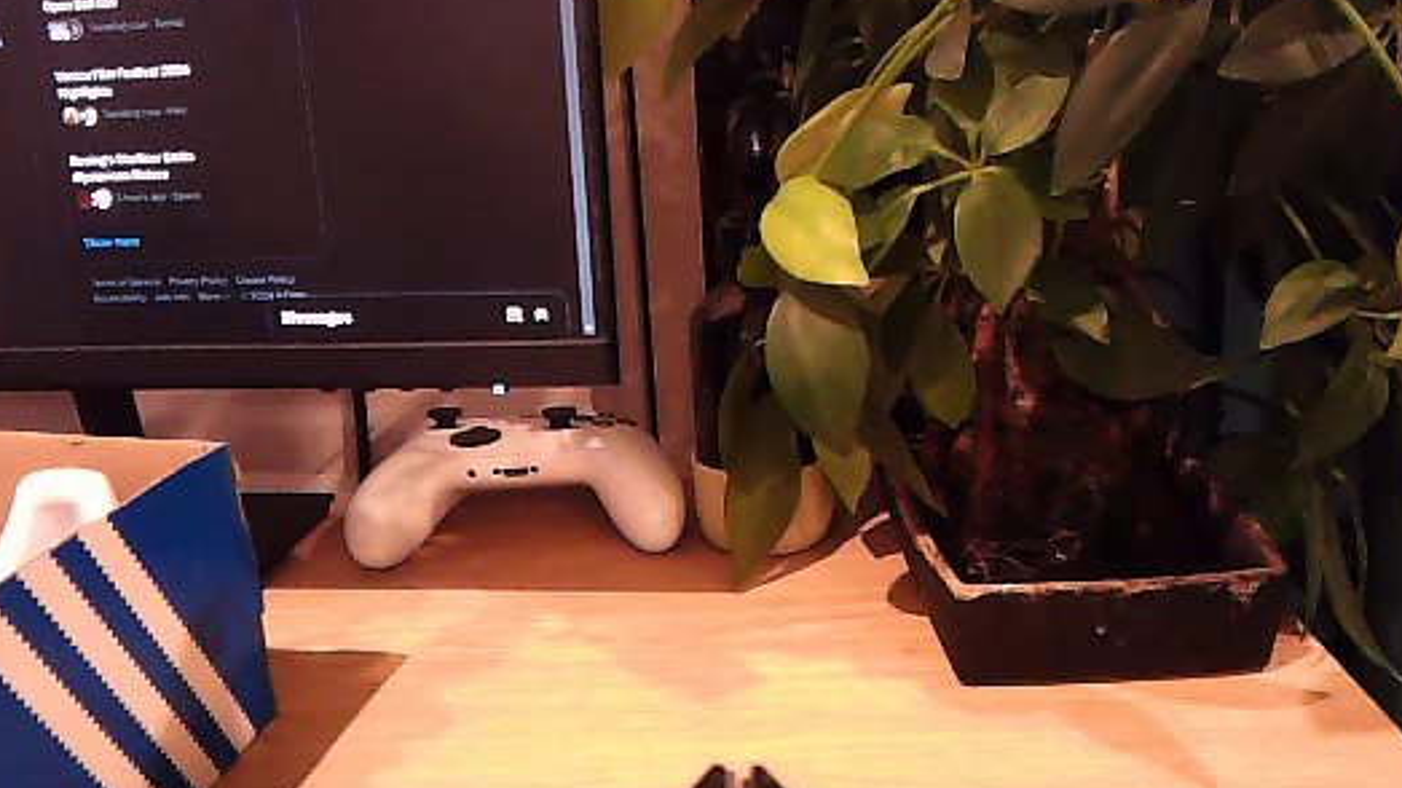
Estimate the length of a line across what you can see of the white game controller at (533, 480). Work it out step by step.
Actual span ≈ 14.7 cm
Endpoints: (357, 491), (673, 472)
Span in pixels = √((673 - 357)² + (491 - 472)²) = 317 px
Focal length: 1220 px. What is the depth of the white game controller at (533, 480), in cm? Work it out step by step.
Depth = focal length × actual span / span in pixels = 1220 × 14.7 / 317 = 56.6 cm
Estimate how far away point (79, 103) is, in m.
0.437
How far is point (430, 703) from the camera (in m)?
0.456
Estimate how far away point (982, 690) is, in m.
0.445
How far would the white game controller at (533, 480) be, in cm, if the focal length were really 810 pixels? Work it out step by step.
Depth = focal length × actual span / span in pixels = 810 × 14.7 / 317 = 37.6 cm
